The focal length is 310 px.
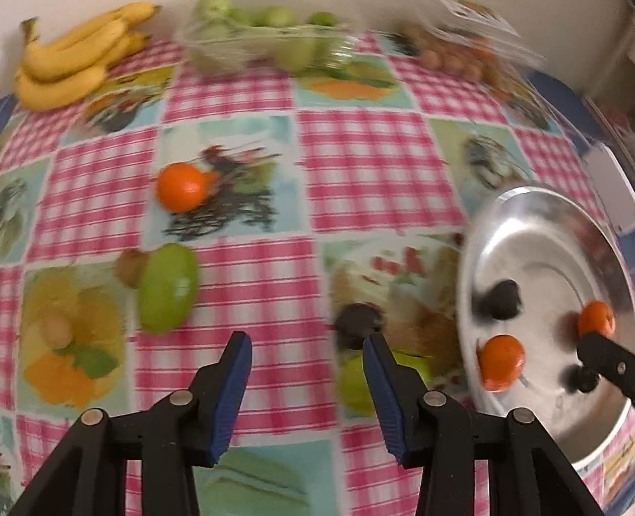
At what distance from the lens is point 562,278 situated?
0.22 meters

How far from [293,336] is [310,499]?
10.3 centimetres

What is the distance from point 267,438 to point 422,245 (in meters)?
0.16

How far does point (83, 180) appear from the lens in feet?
0.69

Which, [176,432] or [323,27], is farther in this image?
[323,27]

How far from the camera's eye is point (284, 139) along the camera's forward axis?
238mm

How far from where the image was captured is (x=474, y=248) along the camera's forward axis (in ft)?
0.59

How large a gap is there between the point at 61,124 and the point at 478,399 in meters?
0.45

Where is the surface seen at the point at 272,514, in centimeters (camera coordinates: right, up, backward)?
(-2.4, -15.0, -13.4)

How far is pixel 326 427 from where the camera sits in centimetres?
16.1

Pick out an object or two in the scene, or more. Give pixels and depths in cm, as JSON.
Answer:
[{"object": "kiwi", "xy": [131, 266], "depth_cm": 16.5}, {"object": "green fruit", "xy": [168, 288], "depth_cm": 15.3}, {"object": "plate", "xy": [491, 224], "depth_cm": 20.1}, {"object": "green apple", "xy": [352, 387], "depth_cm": 14.8}, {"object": "dark plum", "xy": [357, 321], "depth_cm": 16.8}]

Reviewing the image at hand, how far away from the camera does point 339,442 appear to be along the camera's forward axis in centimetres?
15.8

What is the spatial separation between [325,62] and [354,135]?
94 millimetres

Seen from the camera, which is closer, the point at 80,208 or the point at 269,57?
the point at 80,208

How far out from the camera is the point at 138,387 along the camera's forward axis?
156 mm

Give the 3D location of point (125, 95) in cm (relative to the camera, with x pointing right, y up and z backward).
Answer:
(-20.7, 17.8, -25.6)

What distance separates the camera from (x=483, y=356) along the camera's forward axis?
0.16 metres

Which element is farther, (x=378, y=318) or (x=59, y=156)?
(x=59, y=156)
